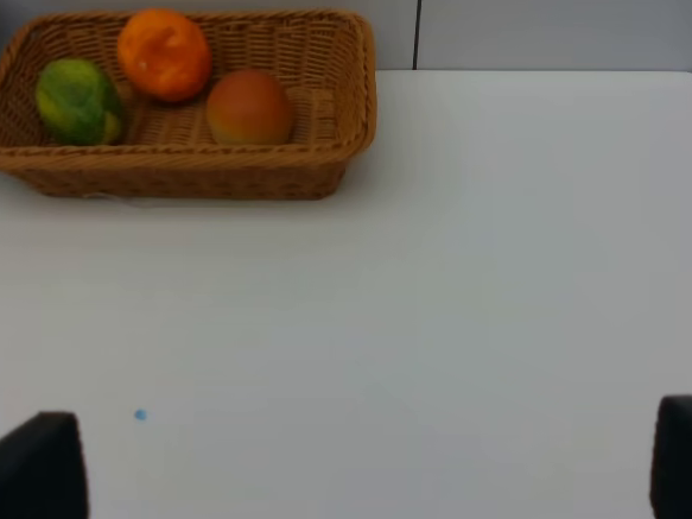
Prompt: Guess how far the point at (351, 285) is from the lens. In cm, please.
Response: 49.6 cm.

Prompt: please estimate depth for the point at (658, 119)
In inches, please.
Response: 24.5 in.

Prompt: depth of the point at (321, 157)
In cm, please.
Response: 48.9 cm.

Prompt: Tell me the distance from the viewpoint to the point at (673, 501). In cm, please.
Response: 11.4 cm.

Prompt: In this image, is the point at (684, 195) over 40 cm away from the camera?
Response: Yep.

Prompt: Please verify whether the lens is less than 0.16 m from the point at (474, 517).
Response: Nope.

